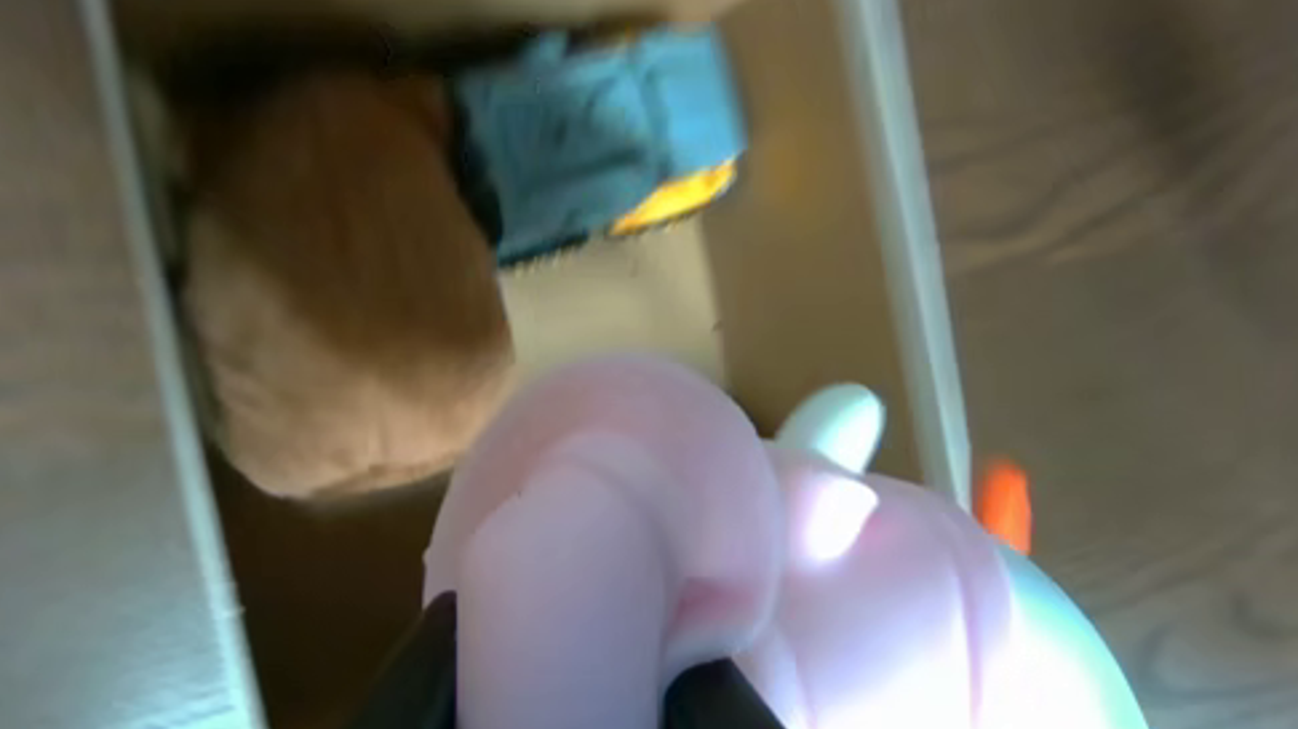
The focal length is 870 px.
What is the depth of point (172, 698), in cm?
25.1
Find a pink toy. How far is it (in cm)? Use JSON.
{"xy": [655, 543], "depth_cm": 7.6}
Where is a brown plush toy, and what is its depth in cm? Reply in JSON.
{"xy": [340, 292], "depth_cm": 19.3}
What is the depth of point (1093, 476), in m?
0.407
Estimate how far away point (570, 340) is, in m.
0.301
